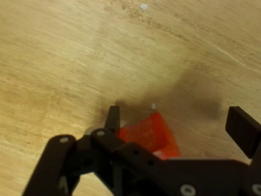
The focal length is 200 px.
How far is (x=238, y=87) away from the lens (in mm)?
156

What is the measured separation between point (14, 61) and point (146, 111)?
0.114 meters

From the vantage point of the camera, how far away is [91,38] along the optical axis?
153 mm

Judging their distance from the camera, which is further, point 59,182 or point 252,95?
point 252,95

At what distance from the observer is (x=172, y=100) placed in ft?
0.540

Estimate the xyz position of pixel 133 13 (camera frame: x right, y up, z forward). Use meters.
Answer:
(0.003, 0.061, 0.145)

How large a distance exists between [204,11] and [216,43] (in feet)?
0.082

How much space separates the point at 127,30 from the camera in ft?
0.489

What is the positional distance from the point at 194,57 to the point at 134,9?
0.057 m

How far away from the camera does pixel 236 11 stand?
0.138 metres

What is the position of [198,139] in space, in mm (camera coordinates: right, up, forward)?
(60, -37, 174)

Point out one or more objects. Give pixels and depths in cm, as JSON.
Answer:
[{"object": "red-orange block", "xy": [151, 133], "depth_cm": 14.3}, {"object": "pale fleck", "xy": [153, 106], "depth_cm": 16.8}]

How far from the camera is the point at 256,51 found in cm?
14.6

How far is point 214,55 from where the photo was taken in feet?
0.490

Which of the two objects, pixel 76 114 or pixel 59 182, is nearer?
pixel 59 182

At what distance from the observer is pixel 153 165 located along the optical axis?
0.268 ft

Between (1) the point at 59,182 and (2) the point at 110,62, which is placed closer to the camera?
(1) the point at 59,182

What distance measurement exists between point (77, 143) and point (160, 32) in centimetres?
9.7
